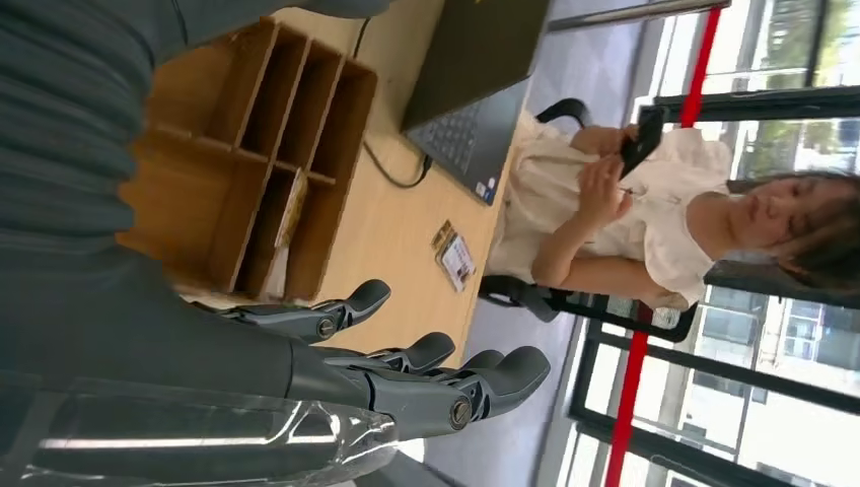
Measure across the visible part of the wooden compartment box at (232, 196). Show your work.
Physical size ≈ 20.0 cm
Endpoints: (206, 290), (281, 26)
Size in pixels = √((281 - 206)² + (290 - 26)²) = 274 px
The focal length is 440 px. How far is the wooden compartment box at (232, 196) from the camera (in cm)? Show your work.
Distance = focal length × physical size / size in pixels = 440 × 20.0 / 274 = 32.1 cm
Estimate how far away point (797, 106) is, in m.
2.529
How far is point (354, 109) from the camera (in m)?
0.348
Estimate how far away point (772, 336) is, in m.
2.851
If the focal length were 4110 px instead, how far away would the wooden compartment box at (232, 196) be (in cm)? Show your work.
Distance = focal length × physical size / size in pixels = 4110 × 20.0 / 274 = 300.0 cm
